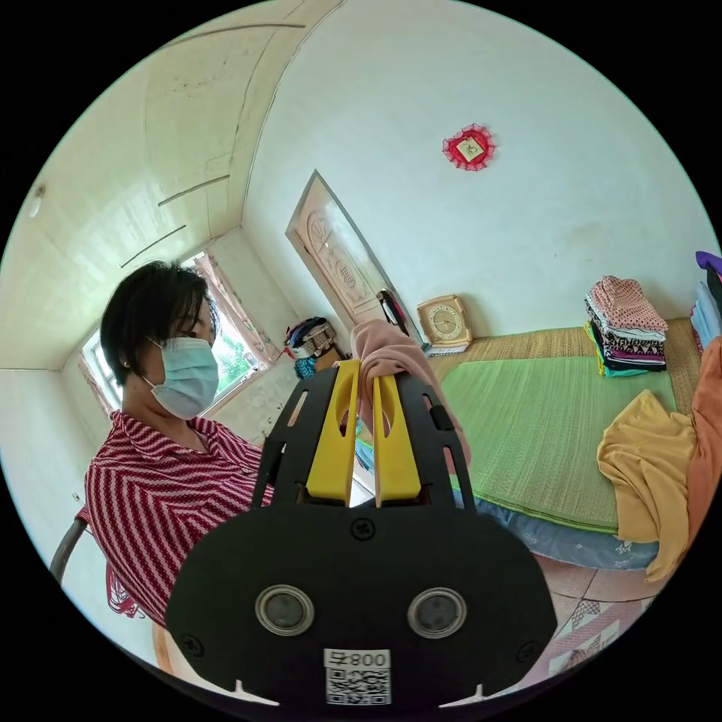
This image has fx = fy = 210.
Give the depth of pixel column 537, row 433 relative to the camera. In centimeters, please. Estimated at 53.7 centimeters.
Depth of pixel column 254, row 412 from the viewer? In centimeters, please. It's about 263.0 centimeters away.
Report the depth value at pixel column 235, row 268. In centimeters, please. I'd say 239.1 centimeters.
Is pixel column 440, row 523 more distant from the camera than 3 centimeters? yes
